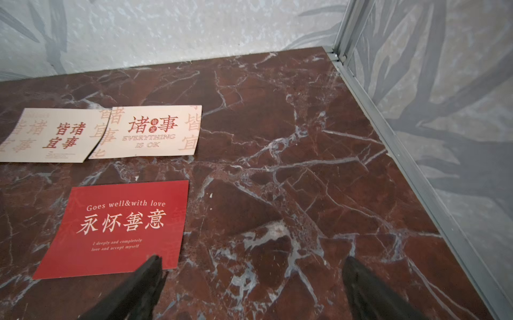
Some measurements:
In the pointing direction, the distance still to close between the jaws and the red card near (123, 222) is 0.094 metres.
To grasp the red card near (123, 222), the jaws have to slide left.
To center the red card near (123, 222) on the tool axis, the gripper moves 0.149 metres left and 0.066 metres down.
